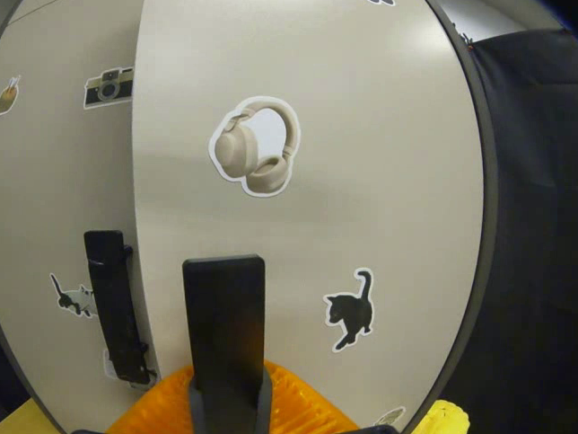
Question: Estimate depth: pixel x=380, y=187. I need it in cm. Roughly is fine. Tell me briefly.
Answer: The distance between the lens and pixel x=380, y=187 is 14 centimetres.

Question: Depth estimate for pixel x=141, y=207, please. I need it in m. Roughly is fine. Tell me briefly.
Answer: The estimated depth of pixel x=141, y=207 from the camera is 0.10 metres.

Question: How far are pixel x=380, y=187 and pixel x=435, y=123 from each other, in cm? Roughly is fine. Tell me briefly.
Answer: From pixel x=380, y=187 to pixel x=435, y=123 it is 6 centimetres.

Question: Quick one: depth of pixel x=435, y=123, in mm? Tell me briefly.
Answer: The camera is separated from pixel x=435, y=123 by 141 millimetres.

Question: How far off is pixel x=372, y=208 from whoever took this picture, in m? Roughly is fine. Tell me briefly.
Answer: Pixel x=372, y=208 lies at roughly 0.14 metres from the camera.

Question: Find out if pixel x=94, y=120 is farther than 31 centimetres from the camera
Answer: No.

